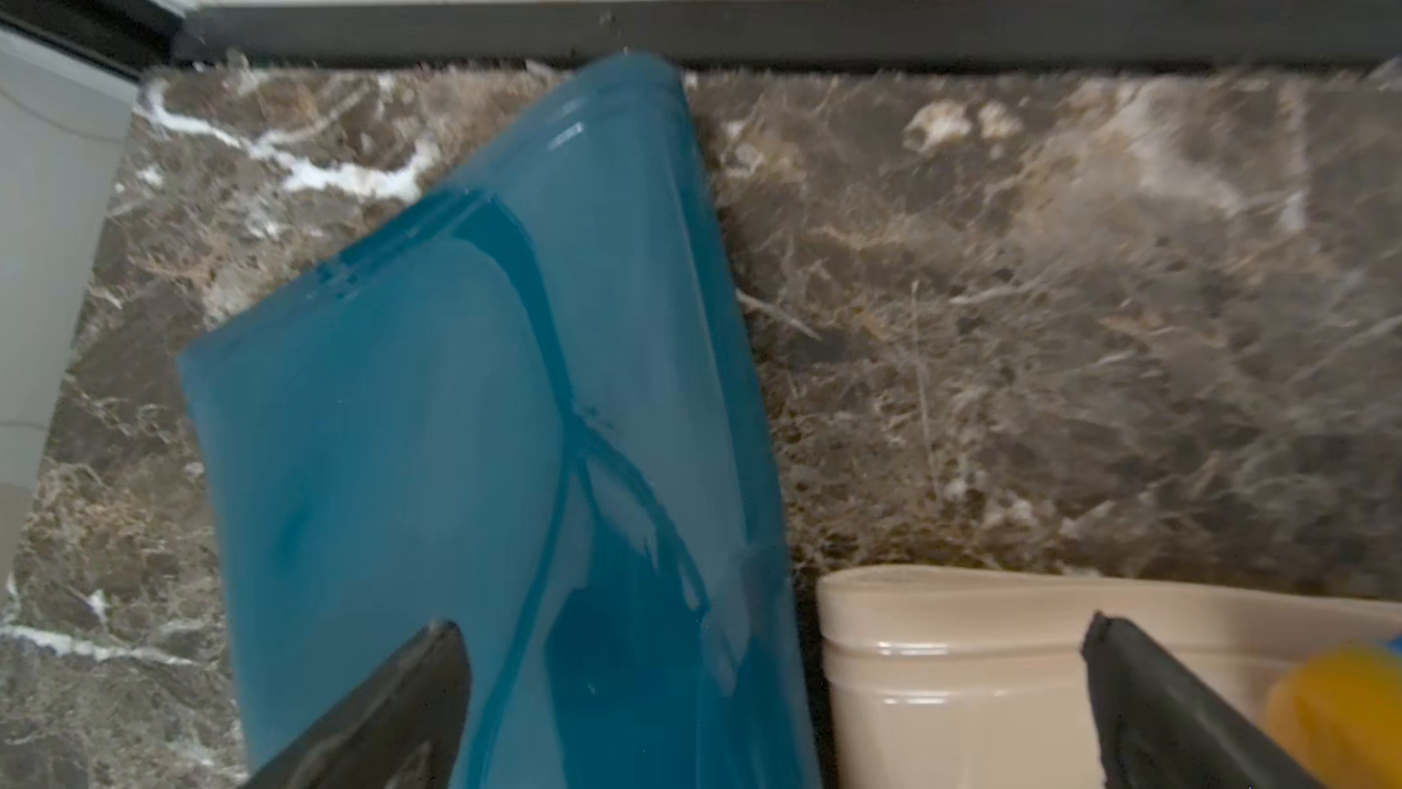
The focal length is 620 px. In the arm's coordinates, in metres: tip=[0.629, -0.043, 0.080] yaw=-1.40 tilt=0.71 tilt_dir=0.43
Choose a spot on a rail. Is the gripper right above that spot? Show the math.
Rail: at (948, 29)
Going straight down, the gripper lands at: (813, 600)
Offset right in the picture ≈ 0.039 m
Offset up in the picture ≈ 0.142 m
Picture right, in the arm's axes = (cos(yaw), sin(yaw)) = (cos(-1.40), sin(-1.40)) = (0.170, -0.985)
Picture up, in the arm's axes = (-sin(yaw), cos(yaw)) = (0.985, 0.170)
Move = offset right × picture right + offset up × picture up = 0.039 × (0.170, -0.985) + 0.142 × (0.985, 0.170) = (0.146, -0.014) m
Goal = tip + move = (0.629, -0.043) + (0.146, -0.014) = (0.775, -0.057) m
Distance to move = √(0.146² + (-0.014)²) = 0.147 m
Lined up (within 0.02 m)? 0.147 ≥ 0.02, so no
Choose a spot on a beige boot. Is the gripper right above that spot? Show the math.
Beige boot: at (948, 691)
Going straight down, the gripper lands at: (813, 600)
Offset right in the picture ≈ 0.027 m
Offset up in the picture ≈ -0.013 m
Picture right, in the arm's axes = (cos(yaw), sin(yaw)) = (cos(-1.40), sin(-1.40)) = (0.170, -0.985)
Picture up, in the arm's axes = (-sin(yaw), cos(yaw)) = (0.985, 0.170)
Move = offset right × picture right + offset up × picture up = 0.027 × (0.170, -0.985) + (-0.013) × (0.985, 0.170) = (-0.008, -0.029) m
Goal = tip + move = (0.629, -0.043) + (-0.008, -0.029) = (0.621, -0.072) m
Distance to move = √((-0.008)² + (-0.029)²) = 0.030 m
Lined up (within 0.02 m)? 0.030 ≥ 0.02, so no
